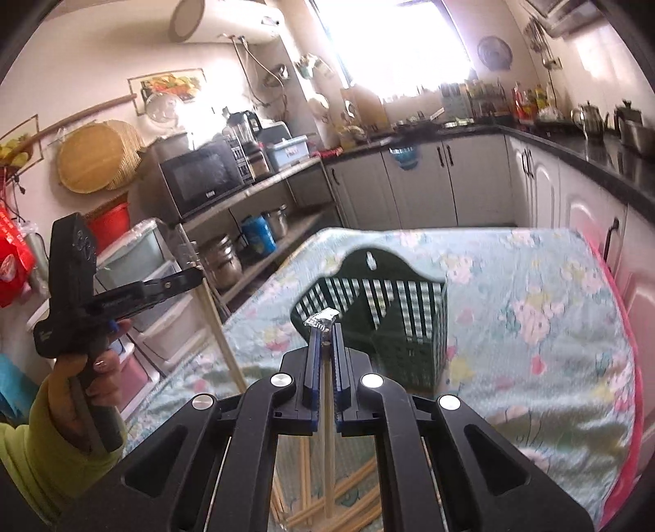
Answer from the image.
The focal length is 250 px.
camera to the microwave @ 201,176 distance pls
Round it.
Approx. 94 centimetres

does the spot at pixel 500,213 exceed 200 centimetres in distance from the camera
No

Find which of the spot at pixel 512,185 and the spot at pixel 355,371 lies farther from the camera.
The spot at pixel 512,185

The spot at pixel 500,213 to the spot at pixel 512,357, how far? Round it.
Approx. 147 centimetres

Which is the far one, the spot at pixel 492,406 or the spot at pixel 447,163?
The spot at pixel 447,163

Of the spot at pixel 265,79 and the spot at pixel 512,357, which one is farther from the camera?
The spot at pixel 265,79

